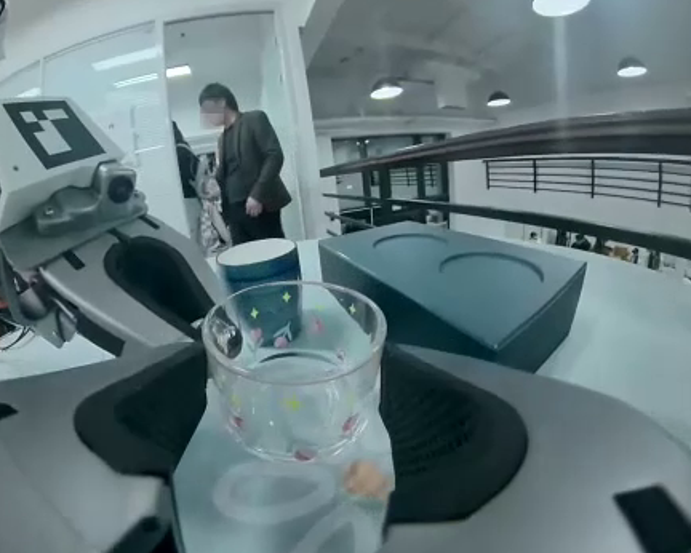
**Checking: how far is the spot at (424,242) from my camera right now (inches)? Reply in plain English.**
10.5 inches or so.

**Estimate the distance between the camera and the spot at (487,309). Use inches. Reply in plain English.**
Approximately 5.6 inches.

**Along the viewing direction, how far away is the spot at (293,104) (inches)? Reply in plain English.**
The camera is 56.4 inches from the spot at (293,104).

